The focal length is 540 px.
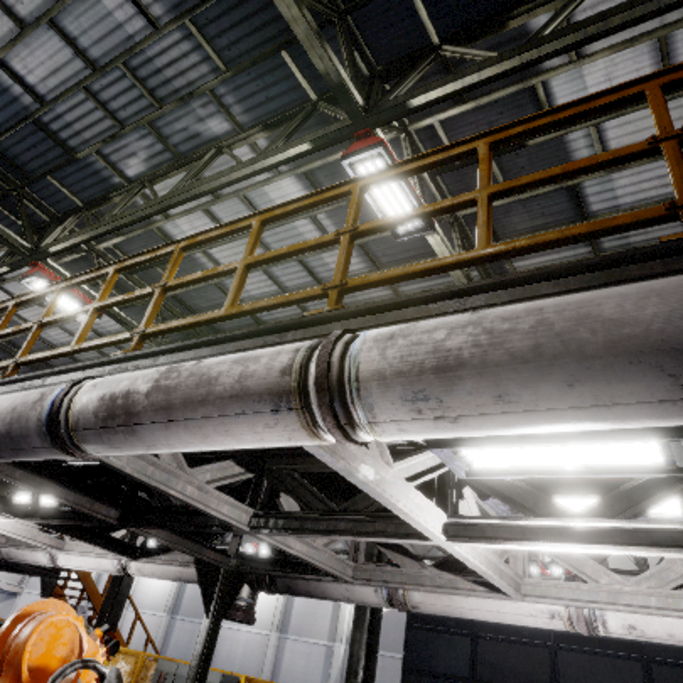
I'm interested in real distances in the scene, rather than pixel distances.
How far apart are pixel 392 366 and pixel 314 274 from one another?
30.1 feet

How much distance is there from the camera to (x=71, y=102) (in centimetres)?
840

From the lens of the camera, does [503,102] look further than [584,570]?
Yes

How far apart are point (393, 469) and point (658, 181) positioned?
22.3ft

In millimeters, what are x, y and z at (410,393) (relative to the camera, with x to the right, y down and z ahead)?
(269, 193, 2140)

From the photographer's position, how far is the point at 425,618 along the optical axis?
16.1 m

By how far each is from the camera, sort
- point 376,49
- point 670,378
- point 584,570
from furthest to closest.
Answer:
point 376,49 > point 584,570 > point 670,378

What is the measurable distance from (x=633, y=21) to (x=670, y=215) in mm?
3733

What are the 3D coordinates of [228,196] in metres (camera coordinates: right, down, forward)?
(-2.06, -2.68, 9.59)

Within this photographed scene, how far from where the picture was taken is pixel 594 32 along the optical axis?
5164 millimetres

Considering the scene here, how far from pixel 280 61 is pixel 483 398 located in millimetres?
6786

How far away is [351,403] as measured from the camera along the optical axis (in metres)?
2.29

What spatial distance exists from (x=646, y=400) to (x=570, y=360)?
0.82 ft

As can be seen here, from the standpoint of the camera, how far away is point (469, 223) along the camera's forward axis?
366 inches

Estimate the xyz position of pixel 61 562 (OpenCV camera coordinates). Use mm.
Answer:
(-5055, 3924, 10104)

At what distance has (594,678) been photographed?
1354 centimetres

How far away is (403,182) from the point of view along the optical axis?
6.77 meters

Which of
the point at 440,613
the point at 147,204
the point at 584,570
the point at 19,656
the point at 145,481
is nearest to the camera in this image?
the point at 19,656

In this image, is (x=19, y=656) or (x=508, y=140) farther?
(x=508, y=140)

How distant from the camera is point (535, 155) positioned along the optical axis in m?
7.88

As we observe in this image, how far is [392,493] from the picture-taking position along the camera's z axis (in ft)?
12.5

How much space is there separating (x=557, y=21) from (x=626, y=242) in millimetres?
4619

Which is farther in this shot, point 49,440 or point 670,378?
point 49,440
